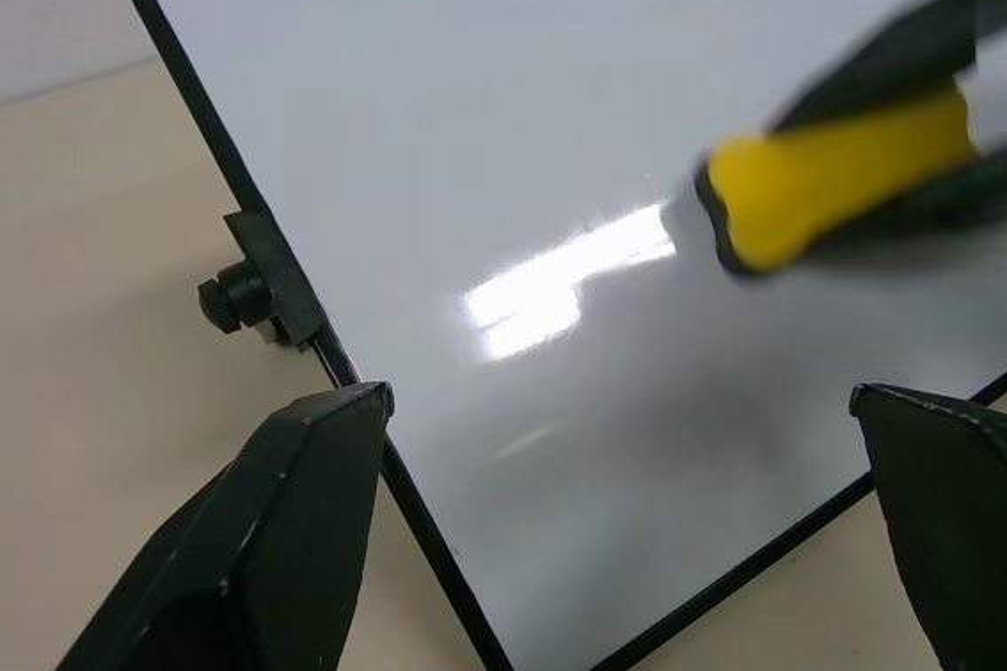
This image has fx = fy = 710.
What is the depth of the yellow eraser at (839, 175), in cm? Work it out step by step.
Actual span: about 6.5 cm
Endpoints: (713, 217), (967, 133)
Apparent span = sqrt((967 - 713)^2 + (217 - 133)^2) = 268 px
Distance = focal length * actual span / apparent span = 710 * 6.5 / 268 = 17.2 cm
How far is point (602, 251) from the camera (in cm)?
17.1
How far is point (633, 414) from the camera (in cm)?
16.5
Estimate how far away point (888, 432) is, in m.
0.098
